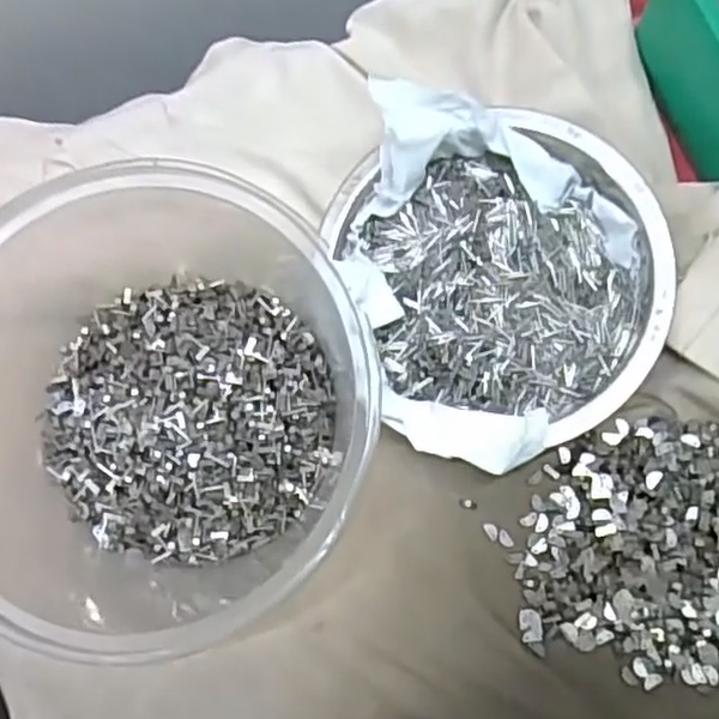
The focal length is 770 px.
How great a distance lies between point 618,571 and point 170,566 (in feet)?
0.509

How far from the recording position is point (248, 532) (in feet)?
0.906

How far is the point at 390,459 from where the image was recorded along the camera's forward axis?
0.274 meters

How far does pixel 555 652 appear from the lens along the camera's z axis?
0.259m

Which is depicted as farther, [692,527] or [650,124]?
[650,124]

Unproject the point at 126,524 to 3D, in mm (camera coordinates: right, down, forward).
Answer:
(-82, 58, 271)

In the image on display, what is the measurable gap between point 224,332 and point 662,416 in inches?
6.19

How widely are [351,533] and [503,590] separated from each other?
2.21 inches

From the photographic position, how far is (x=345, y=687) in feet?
0.866

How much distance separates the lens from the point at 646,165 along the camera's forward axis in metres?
0.288

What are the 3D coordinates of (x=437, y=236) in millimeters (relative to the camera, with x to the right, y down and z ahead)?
(29, -46, 286)

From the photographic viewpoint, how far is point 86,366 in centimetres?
27.6

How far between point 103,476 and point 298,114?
0.532ft

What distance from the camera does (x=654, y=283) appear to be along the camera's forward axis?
26.1 centimetres

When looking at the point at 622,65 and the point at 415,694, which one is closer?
the point at 415,694

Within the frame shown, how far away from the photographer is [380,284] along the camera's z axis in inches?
10.86

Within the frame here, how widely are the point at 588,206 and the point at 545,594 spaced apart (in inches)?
5.58

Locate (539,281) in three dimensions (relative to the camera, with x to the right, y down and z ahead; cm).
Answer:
(6.6, -2.9, 28.1)

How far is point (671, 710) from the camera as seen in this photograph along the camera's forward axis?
25.3 centimetres

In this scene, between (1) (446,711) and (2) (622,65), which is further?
(2) (622,65)

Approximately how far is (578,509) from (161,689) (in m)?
0.159
